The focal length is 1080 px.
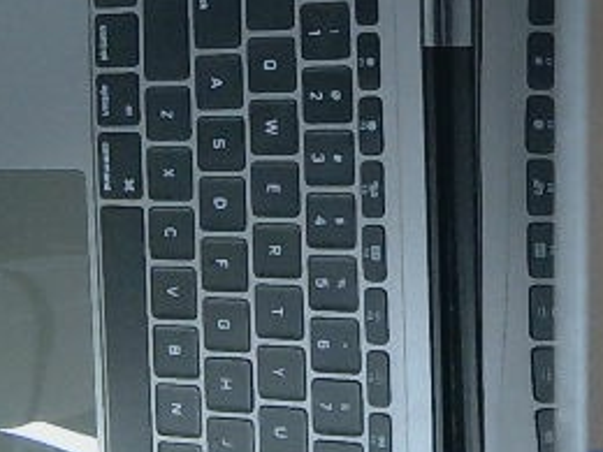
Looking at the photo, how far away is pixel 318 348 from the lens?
364mm

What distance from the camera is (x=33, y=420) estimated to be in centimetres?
40.3

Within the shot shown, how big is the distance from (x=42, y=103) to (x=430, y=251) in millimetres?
148

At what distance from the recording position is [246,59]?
0.361 metres

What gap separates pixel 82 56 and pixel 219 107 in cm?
5.3

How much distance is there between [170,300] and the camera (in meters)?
0.382

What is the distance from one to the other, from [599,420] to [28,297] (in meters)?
0.205

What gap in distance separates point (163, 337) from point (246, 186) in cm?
6.1

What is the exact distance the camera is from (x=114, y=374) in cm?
39.2

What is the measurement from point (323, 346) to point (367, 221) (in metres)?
0.046

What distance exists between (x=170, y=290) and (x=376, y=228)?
0.079 meters

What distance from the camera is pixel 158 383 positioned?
38.7cm

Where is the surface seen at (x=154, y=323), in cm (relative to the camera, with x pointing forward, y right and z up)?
(38.5, -4.9, -3.3)

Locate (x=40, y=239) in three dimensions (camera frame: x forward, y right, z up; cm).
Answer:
(39.5, -8.9, -0.4)

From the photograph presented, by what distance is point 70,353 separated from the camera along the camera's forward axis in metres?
0.396

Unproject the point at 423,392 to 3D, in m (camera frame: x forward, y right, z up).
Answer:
(0.348, 0.039, -0.054)

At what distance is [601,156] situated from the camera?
1.205ft

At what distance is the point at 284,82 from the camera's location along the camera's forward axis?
1.170 ft
